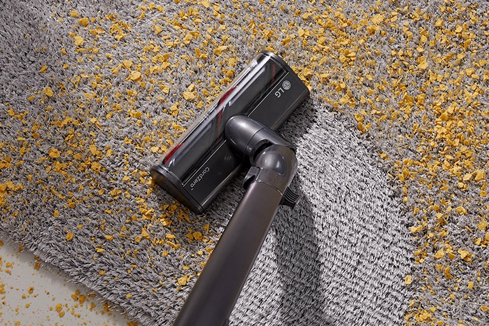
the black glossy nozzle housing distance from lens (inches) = 39.4
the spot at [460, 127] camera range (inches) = 42.3
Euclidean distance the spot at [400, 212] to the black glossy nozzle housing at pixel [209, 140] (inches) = 11.9
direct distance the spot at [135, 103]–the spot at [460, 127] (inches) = 19.7
